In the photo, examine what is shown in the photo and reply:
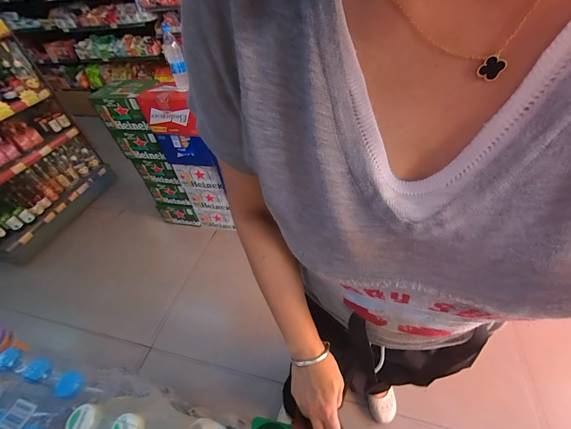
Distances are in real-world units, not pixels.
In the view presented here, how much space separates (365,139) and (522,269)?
12.5 centimetres

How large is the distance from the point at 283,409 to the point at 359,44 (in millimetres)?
1218

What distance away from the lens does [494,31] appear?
12.8 cm

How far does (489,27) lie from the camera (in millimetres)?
129

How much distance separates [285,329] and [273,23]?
1.209 feet

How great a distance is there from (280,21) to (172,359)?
148.8cm

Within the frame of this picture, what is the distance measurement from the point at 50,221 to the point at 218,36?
2.486 metres

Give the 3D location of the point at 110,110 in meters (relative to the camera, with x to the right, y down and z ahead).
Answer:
(-0.848, -0.502, 1.264)

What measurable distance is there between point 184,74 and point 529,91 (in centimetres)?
135.6

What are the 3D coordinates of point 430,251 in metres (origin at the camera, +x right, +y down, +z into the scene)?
(0.102, 0.026, 0.183)

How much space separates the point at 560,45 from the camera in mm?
118

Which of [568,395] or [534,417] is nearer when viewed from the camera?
[534,417]

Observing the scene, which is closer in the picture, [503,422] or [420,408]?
[503,422]

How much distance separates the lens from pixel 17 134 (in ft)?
5.775

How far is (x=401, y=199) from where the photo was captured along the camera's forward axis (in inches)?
7.20

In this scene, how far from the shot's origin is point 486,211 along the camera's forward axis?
15.9 centimetres

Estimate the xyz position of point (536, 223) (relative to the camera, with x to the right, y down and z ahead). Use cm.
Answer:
(14.3, 0.5, 14.9)

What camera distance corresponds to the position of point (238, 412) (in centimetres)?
118.3

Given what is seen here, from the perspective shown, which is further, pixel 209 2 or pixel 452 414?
pixel 452 414

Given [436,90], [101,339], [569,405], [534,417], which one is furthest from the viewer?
[101,339]

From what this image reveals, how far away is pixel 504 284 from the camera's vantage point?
0.556 feet

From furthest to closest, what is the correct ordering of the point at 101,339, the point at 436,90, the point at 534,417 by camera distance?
the point at 101,339 → the point at 534,417 → the point at 436,90

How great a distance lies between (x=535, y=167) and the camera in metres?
0.139
